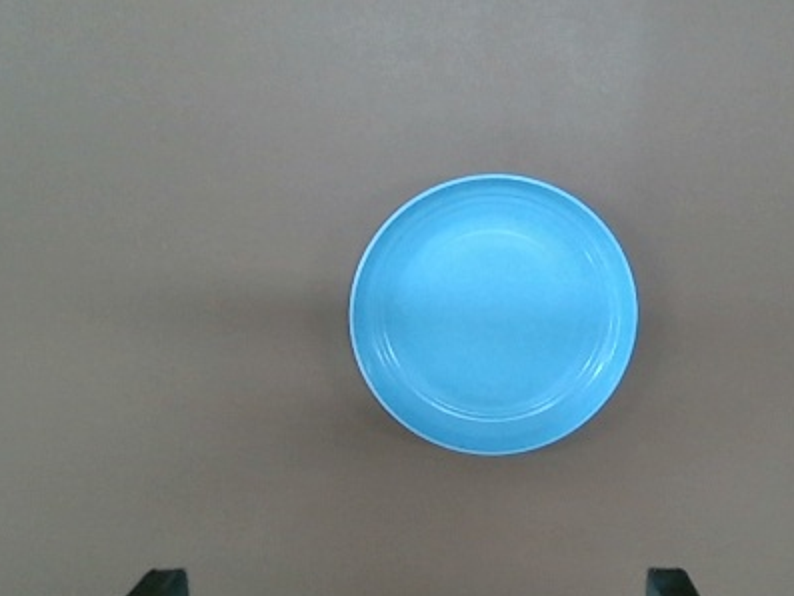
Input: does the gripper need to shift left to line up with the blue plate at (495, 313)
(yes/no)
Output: no
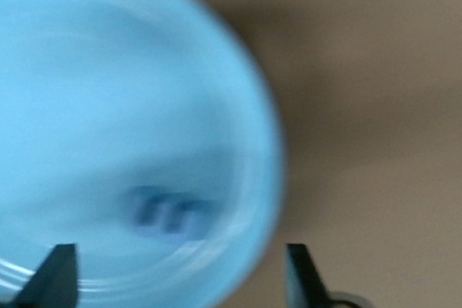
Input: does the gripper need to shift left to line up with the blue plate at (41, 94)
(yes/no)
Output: yes
